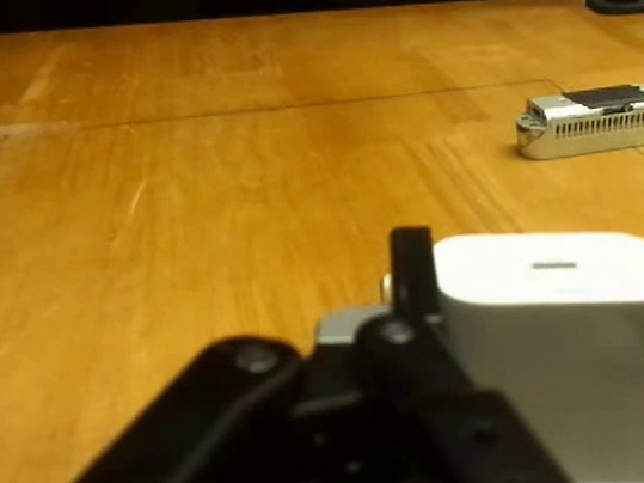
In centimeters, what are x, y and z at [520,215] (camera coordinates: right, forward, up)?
(8.3, 36.2, 1.1)

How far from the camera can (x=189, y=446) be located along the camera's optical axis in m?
0.101

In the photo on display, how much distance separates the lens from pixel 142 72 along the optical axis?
579mm

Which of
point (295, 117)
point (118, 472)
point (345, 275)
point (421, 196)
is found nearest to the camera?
point (118, 472)

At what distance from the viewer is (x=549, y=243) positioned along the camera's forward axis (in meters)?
0.161

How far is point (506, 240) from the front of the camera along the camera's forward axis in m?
0.163

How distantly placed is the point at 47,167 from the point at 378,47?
0.256m

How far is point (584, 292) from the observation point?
14.3 centimetres

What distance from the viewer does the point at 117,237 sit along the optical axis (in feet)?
1.209

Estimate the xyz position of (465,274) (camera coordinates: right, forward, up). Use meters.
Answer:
(0.025, 0.151, -0.006)

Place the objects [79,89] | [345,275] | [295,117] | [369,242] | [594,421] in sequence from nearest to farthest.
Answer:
[594,421] < [345,275] < [369,242] < [295,117] < [79,89]

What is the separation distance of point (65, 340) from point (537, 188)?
207 mm

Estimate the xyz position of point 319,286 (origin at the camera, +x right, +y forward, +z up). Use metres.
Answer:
(0.000, 0.321, -0.016)

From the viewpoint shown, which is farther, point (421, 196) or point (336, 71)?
point (336, 71)

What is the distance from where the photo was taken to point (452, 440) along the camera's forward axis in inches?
3.62

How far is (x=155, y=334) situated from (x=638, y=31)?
1.493ft

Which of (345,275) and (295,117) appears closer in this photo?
(345,275)

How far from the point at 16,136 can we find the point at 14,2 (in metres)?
0.243

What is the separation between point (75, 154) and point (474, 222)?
21.2 cm

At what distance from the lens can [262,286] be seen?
1.064 ft

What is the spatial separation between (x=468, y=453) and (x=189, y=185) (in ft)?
1.097

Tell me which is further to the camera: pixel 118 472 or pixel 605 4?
pixel 605 4

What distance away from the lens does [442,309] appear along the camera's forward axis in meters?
0.146
